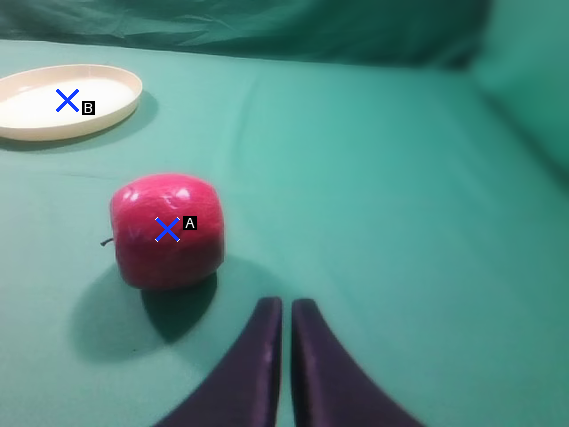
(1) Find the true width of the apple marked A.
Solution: about 6.7 cm
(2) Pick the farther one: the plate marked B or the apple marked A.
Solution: the plate
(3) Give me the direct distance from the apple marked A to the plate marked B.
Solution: about 36.6 cm
